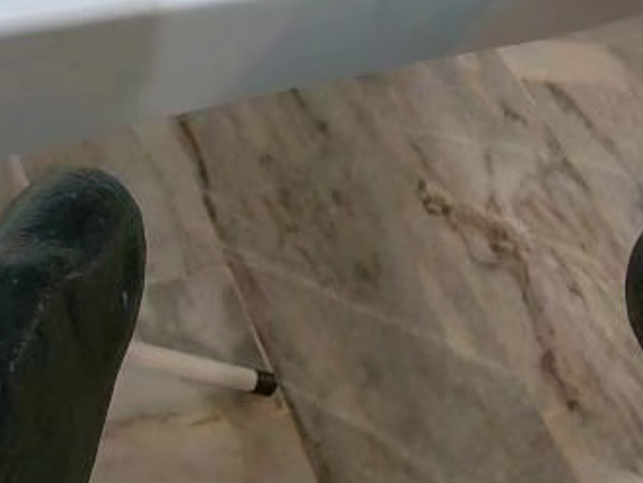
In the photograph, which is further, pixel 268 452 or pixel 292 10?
pixel 268 452

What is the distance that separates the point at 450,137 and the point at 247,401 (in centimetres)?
51.2

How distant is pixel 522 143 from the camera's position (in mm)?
1207

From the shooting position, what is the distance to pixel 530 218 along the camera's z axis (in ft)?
3.722

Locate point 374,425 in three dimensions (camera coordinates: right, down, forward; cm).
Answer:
(6.1, 20.8, 91.4)

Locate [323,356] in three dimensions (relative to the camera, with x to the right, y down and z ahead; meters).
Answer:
(0.003, 0.134, 0.935)

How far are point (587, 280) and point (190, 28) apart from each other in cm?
102.3

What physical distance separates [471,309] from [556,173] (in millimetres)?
306

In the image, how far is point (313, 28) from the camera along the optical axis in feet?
0.631

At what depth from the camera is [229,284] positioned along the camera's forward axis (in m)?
0.944

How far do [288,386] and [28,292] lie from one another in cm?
85.2

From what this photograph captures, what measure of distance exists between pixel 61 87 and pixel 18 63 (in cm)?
1.1

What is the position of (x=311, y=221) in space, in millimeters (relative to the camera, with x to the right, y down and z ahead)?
(-12, -25, 1020)

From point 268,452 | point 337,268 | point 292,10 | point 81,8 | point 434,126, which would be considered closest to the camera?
point 81,8

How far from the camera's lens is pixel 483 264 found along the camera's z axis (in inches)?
42.01

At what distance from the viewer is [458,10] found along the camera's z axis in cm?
21.5

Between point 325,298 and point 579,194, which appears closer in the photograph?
point 325,298

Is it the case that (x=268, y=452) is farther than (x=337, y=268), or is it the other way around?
(x=337, y=268)

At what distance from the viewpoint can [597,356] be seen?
1.047 m

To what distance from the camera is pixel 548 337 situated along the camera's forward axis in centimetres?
104.0

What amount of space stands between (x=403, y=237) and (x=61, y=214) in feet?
3.187

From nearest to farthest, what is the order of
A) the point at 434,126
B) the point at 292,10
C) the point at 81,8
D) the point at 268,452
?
the point at 81,8
the point at 292,10
the point at 268,452
the point at 434,126

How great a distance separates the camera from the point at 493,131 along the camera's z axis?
120.3 centimetres
